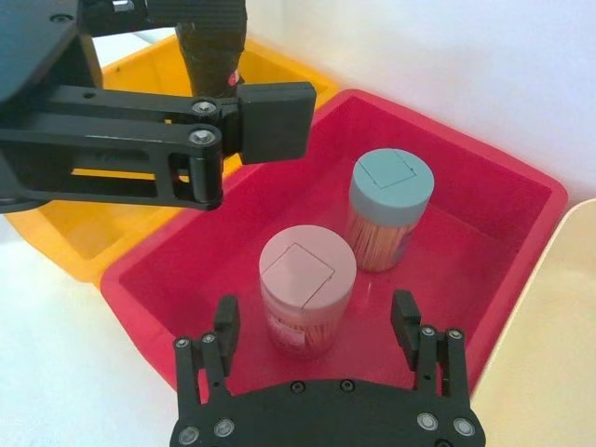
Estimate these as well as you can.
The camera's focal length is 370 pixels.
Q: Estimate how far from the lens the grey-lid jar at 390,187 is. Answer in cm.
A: Looks like 21.9 centimetres.
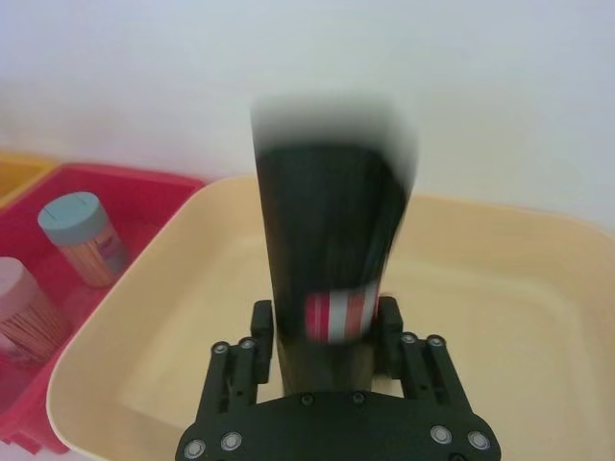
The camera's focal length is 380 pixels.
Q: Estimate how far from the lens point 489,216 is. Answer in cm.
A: Looks like 31.6 centimetres.
